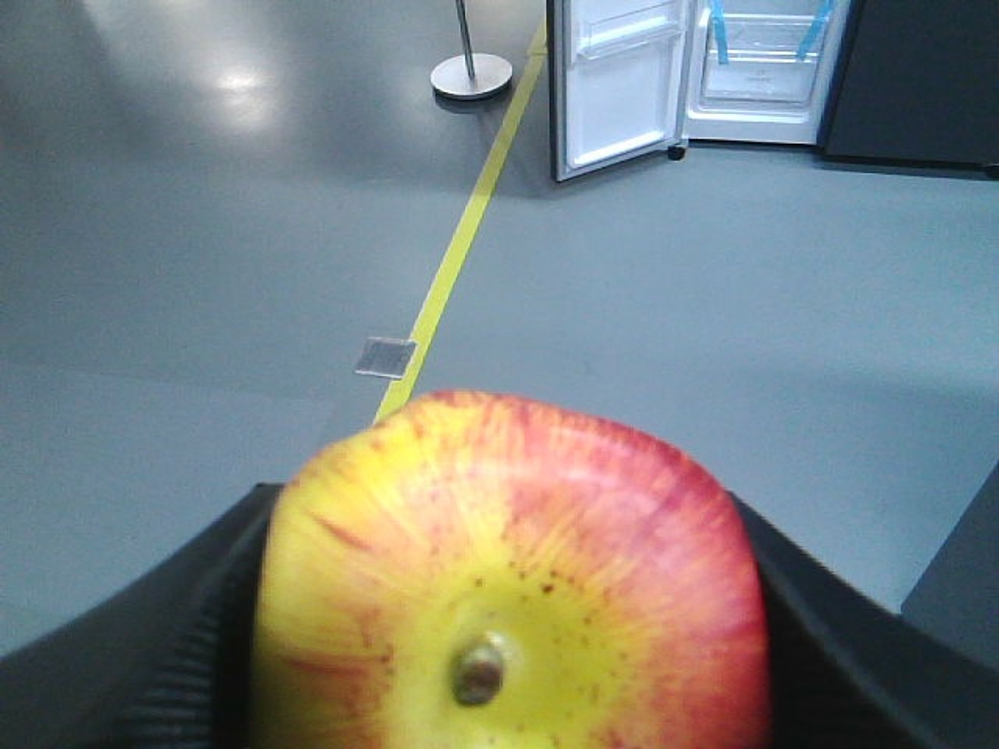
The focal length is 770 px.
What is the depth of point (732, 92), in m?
2.125
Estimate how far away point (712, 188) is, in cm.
206.1
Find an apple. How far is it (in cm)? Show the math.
Pixel: (515, 531)
Endpoints: (263, 570), (756, 570)
Size in pixels = 756 - 263 = 493 px
Real size: about 5.9 cm
Depth = focal length * real size / size in pixels = 770 * 5.9 / 493 = 9.2 cm
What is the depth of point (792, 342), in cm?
165.7
